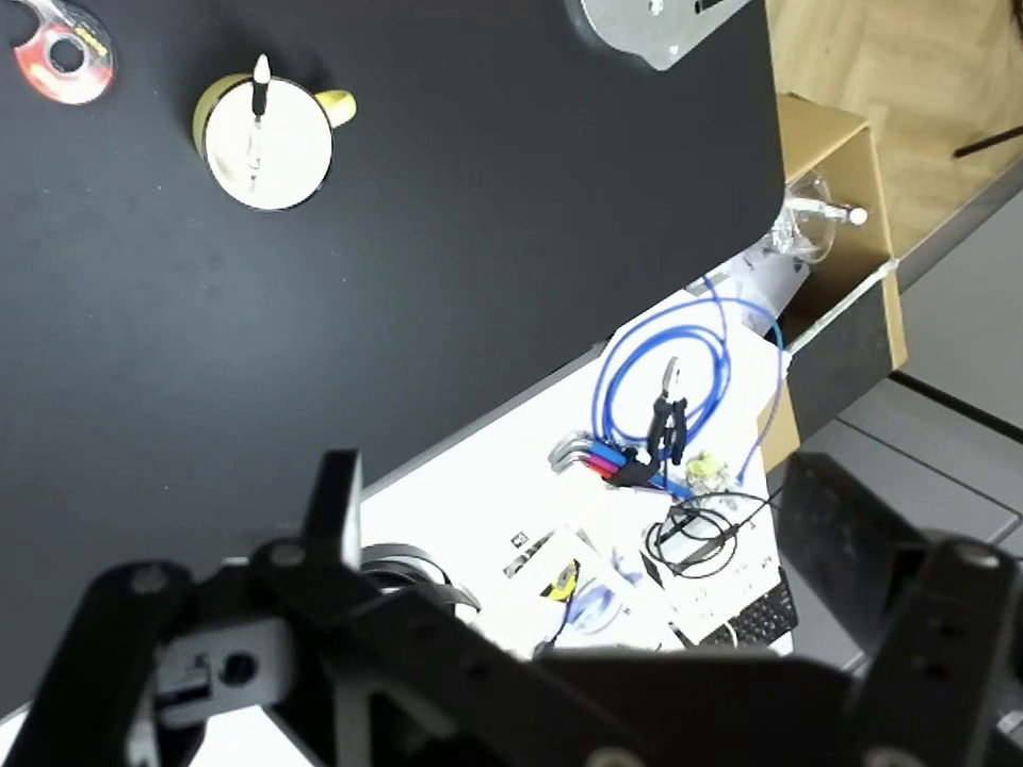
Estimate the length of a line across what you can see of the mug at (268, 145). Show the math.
Actual size ≈ 9.5 cm
Opposite edges: (256, 208), (282, 78)
Apparent size = sqrt((282 - 256)^2 + (208 - 78)^2) = 133 px
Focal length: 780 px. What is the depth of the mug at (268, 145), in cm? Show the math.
Distance from the camera = focal length * actual size / apparent size = 780 * 9.5 / 133 = 55.7 cm
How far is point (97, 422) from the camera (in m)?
0.688
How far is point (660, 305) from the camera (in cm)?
92.9
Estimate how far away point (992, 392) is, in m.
1.871
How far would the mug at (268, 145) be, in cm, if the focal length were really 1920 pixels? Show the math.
Distance from the camera = focal length * actual size / apparent size = 1920 * 9.5 / 133 = 137.1 cm
